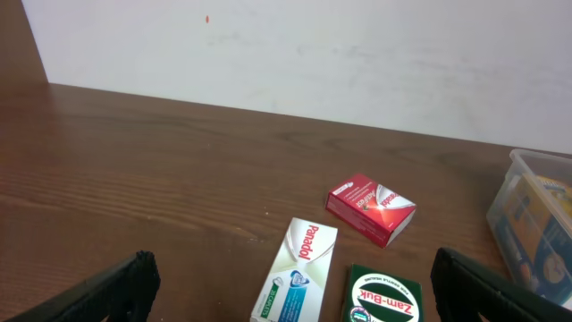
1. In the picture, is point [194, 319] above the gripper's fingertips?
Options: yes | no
no
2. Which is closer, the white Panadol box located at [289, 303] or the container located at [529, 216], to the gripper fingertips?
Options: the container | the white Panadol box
the white Panadol box
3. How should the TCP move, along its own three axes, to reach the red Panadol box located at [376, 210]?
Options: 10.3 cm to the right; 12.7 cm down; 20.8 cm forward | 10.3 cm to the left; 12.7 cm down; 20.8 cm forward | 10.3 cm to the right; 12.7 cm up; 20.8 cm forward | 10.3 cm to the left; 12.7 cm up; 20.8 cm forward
10.3 cm to the right; 12.7 cm down; 20.8 cm forward
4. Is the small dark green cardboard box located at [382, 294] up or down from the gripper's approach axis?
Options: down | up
down
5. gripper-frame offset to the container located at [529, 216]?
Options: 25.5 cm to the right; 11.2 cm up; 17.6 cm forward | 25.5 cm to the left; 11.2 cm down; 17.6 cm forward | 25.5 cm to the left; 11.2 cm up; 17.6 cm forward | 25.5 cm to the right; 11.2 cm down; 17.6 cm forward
25.5 cm to the right; 11.2 cm down; 17.6 cm forward
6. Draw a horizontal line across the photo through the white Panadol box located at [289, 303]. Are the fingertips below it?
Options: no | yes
no
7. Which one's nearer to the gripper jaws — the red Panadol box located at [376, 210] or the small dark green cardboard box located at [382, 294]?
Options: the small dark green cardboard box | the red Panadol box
the small dark green cardboard box
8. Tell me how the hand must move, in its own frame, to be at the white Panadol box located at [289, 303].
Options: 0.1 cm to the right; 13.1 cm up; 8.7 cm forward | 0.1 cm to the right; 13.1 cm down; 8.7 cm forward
0.1 cm to the right; 13.1 cm down; 8.7 cm forward
